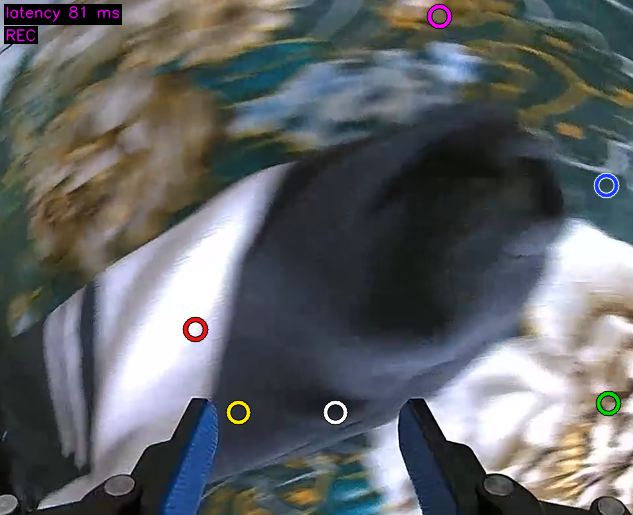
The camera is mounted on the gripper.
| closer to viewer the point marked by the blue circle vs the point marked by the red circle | the point marked by the blue circle |
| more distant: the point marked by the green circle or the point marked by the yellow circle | the point marked by the yellow circle |
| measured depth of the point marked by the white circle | 7.4 in |
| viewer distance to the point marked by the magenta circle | 7.0 in |
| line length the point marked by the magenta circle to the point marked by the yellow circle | 9.2 in |
